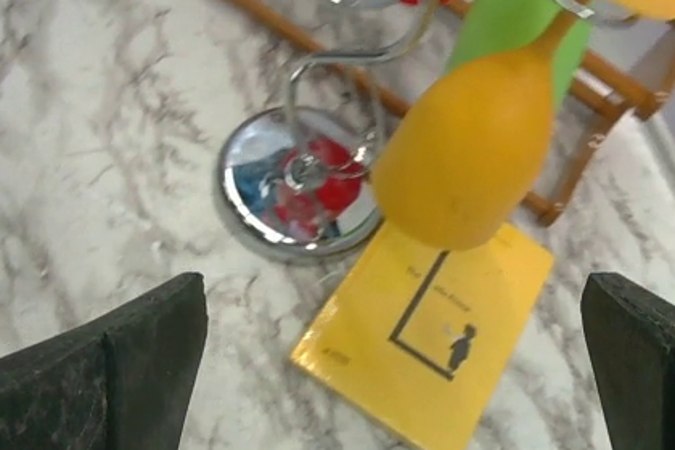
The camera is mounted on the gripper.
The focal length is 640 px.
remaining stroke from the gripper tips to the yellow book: 158 mm
